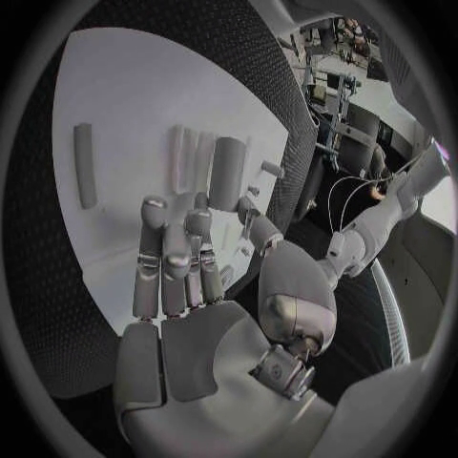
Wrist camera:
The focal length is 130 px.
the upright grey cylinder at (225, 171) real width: 30 millimetres.
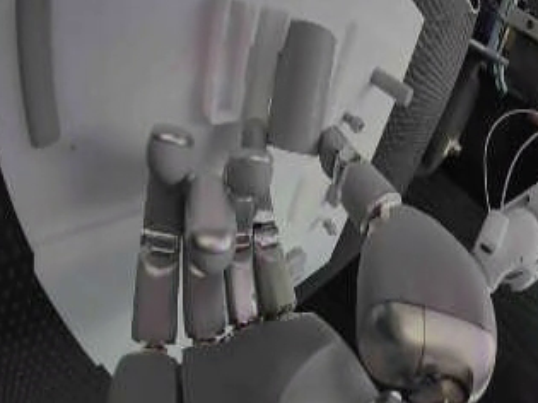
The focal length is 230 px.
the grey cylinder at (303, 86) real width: 30 millimetres.
